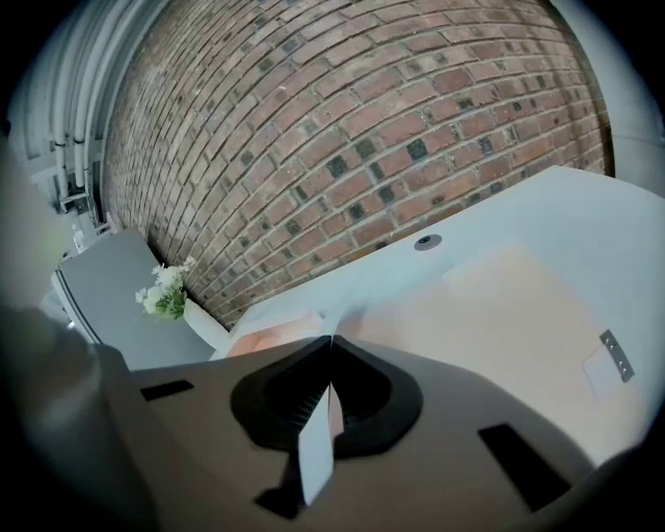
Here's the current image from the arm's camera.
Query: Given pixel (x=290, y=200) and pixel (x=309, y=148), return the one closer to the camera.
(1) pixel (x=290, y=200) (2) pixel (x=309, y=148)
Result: 2
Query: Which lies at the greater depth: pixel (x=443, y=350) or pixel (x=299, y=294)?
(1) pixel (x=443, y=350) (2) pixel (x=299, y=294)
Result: 2
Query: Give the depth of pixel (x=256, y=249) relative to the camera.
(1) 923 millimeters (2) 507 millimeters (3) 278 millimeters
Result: 2
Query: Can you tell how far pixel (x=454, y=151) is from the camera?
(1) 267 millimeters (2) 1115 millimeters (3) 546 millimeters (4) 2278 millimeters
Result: 1
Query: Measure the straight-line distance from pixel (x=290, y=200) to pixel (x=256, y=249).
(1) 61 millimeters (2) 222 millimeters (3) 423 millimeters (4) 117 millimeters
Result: 2
